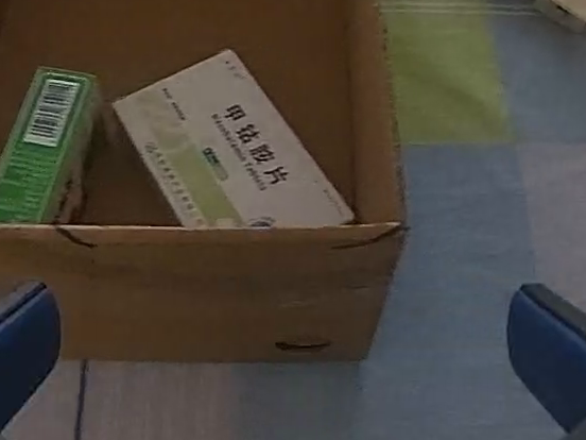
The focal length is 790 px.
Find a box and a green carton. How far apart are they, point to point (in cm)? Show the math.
Box: at (132, 275), depth ≈ 26.9 cm
Green carton: at (41, 148), depth ≈ 34.9 cm
Gap across the image ≈ 7.0 cm
Depth gap = 34.9 - 26.9 = 8.0 cm
Distance = √(gap across the image² + depth gap²) = √(7.0² + 8.0²) = 10.6 cm
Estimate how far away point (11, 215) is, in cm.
32.8
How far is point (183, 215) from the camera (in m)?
0.365
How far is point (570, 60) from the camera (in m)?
0.454
